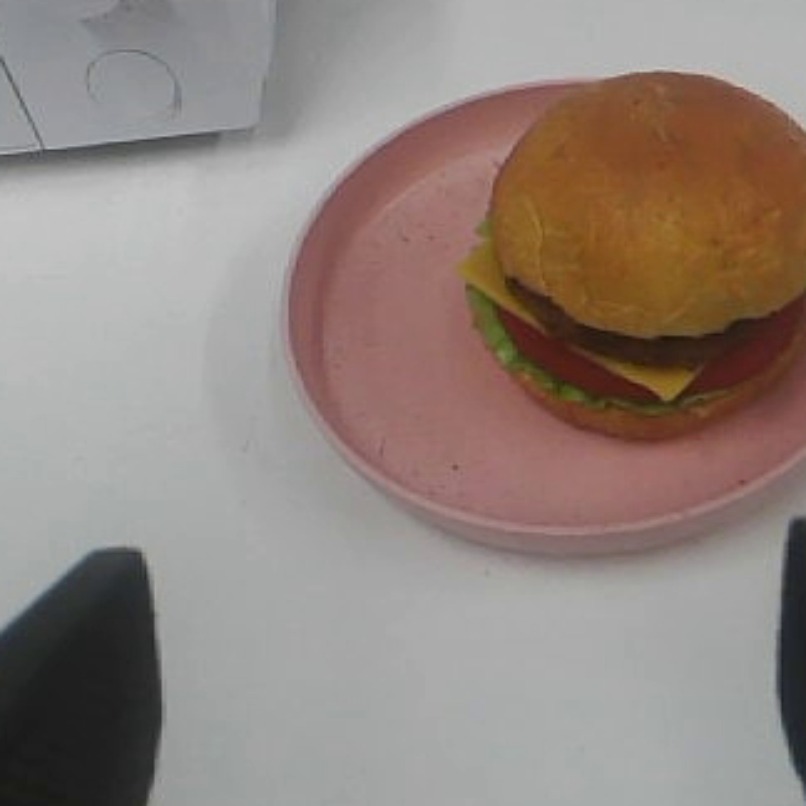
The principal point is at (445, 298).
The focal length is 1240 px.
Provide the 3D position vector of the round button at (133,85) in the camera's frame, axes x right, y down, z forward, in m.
(-0.125, -0.084, 0.495)
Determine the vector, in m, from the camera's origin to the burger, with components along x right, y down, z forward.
(0.061, -0.018, 0.358)
